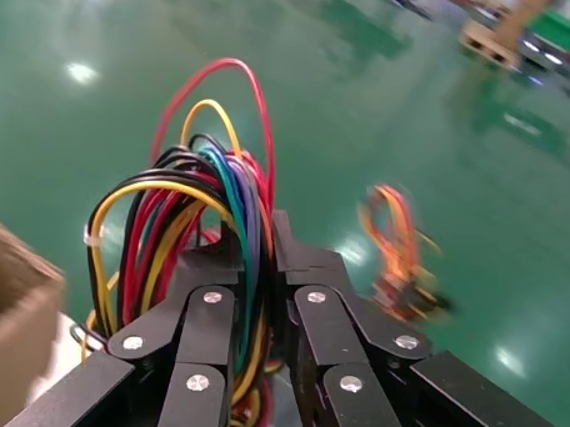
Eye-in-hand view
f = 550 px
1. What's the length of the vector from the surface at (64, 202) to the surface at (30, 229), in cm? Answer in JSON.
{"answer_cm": 15.0}
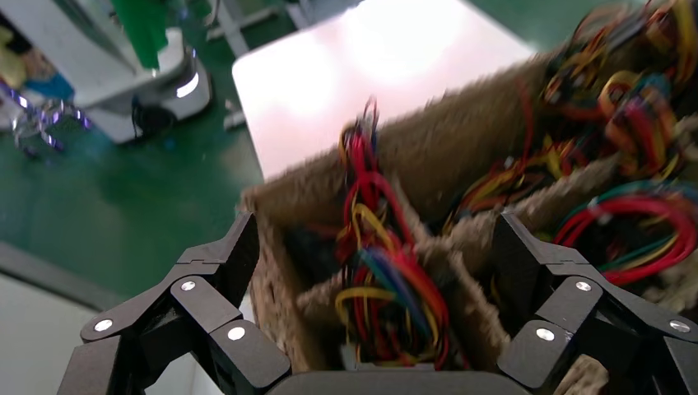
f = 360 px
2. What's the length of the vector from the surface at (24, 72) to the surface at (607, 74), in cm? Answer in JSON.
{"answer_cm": 282.2}
